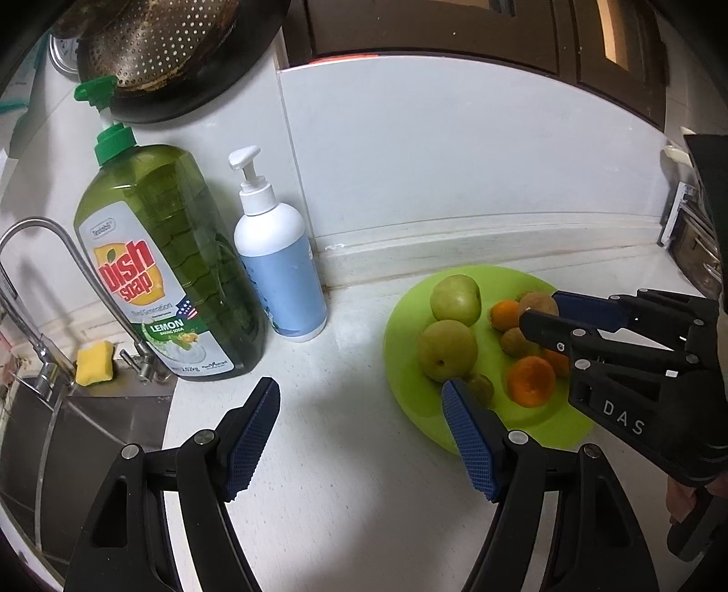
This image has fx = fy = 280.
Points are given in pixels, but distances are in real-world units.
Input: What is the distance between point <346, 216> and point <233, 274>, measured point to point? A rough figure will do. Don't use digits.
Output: Fourteen centimetres.
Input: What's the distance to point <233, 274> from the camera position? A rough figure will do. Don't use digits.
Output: Twenty-two centimetres.
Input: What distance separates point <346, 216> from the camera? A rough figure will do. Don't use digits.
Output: Twenty-nine centimetres.
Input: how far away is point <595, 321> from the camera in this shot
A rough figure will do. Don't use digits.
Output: Twelve centimetres.
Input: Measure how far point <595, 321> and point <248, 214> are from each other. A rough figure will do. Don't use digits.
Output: Twenty-five centimetres.
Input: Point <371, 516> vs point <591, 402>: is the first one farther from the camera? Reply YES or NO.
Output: YES.
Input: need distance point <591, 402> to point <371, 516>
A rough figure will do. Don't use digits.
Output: Sixteen centimetres.
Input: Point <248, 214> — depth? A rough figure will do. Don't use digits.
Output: Nineteen centimetres.
